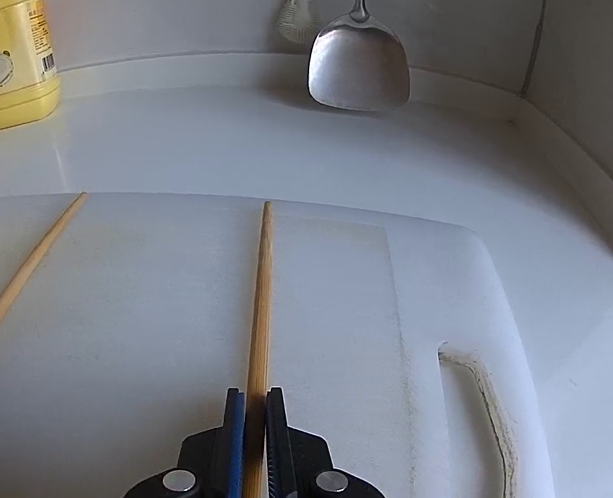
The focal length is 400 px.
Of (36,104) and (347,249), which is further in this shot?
(36,104)

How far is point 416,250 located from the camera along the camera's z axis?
0.20 meters

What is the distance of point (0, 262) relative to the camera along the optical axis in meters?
0.17

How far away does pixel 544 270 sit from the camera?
220 mm

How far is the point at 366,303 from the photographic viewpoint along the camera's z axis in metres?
0.17

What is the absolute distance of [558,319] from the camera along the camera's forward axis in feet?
0.62

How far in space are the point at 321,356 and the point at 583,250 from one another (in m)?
0.23

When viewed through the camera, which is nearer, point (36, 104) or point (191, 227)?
point (191, 227)

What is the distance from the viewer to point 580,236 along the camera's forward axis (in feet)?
0.86

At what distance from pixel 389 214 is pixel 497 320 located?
84mm

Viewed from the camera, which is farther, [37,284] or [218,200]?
[218,200]

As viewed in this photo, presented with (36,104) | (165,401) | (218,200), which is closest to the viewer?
(165,401)

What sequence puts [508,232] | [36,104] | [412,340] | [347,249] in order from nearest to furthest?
1. [412,340]
2. [347,249]
3. [508,232]
4. [36,104]

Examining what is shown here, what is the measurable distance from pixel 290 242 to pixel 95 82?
0.38 m

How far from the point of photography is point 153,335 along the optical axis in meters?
0.14

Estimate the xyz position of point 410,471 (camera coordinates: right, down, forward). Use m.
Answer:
(0.036, 0.070, 0.113)

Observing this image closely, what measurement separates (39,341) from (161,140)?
205 mm

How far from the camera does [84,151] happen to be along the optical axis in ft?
0.94

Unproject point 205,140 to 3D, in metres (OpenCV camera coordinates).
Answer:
(-0.076, -0.087, 0.299)

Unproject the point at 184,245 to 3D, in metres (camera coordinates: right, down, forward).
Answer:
(-0.058, -0.003, 0.186)

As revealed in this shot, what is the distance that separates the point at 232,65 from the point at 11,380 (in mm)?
386

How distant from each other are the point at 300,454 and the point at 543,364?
0.14m

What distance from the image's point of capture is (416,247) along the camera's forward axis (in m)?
0.20
